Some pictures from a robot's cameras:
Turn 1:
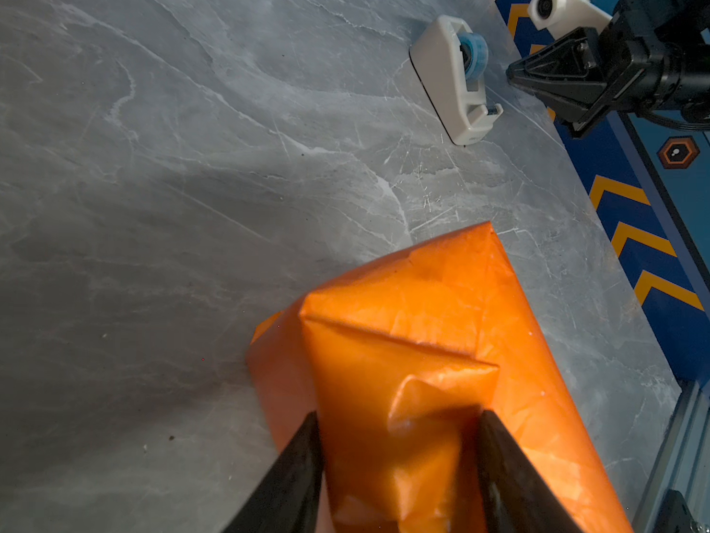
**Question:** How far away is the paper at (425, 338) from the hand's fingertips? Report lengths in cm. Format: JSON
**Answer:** {"value_cm": 2.8}

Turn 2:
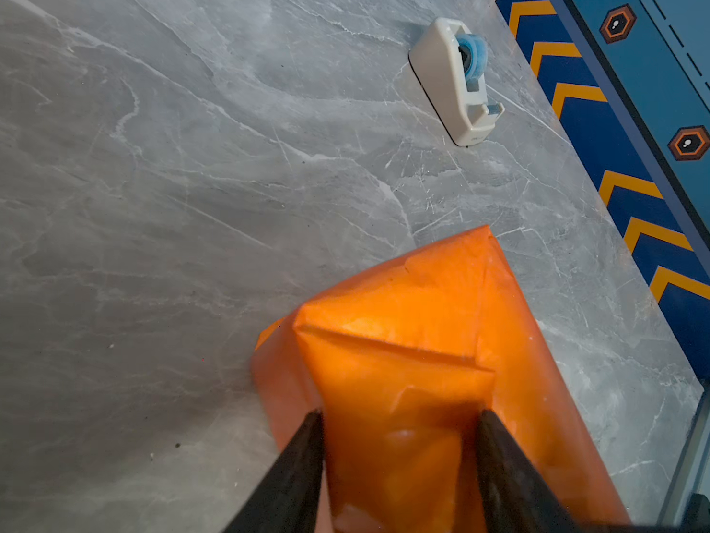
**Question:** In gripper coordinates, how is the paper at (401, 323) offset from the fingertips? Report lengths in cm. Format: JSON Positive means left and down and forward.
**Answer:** {"left_cm": -0.1, "down_cm": -2.9, "forward_cm": 1.0}

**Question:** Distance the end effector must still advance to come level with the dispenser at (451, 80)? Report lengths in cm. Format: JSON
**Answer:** {"value_cm": 30.4}

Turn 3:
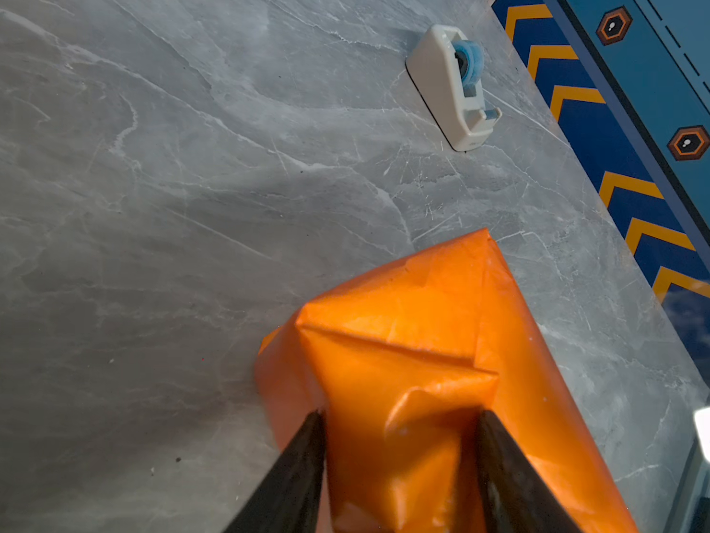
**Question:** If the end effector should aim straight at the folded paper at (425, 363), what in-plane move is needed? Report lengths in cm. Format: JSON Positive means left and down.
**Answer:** {"left_cm": -0.8, "down_cm": -2.2}

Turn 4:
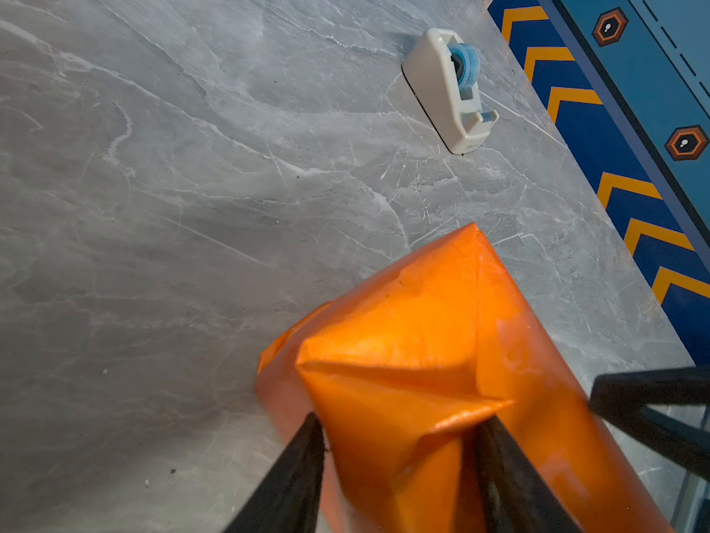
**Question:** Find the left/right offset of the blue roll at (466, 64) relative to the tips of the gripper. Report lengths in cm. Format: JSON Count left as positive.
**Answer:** {"left_cm": -7.1}

